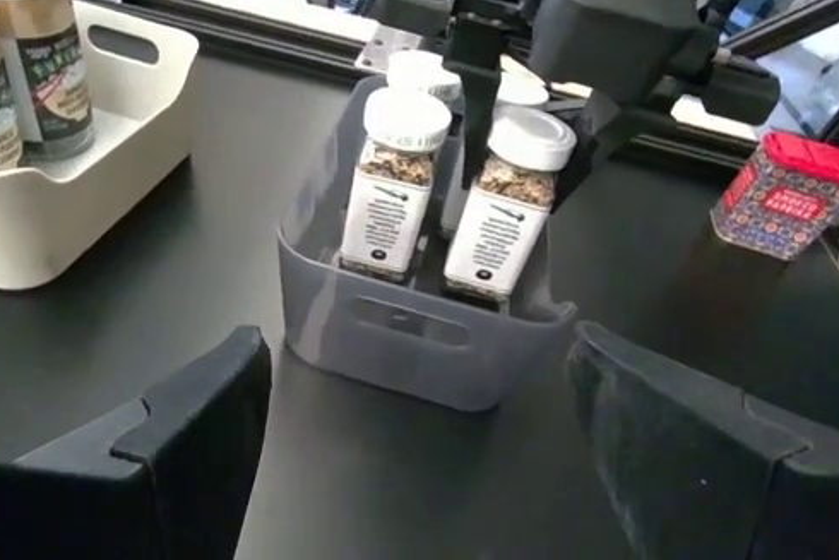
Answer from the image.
[request] Suppose an object were set at the exact midpoint of the white-lidded jar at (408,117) and the red boxy spice. Would it show up right of the white-lidded jar in the image?
a. yes b. no
[reply] a
[request] If things can only be pushed leftward in the camera's view, which of the white-lidded jar or the red boxy spice should be pushed to widen the gap between them?
a. the white-lidded jar b. the red boxy spice
[reply] a
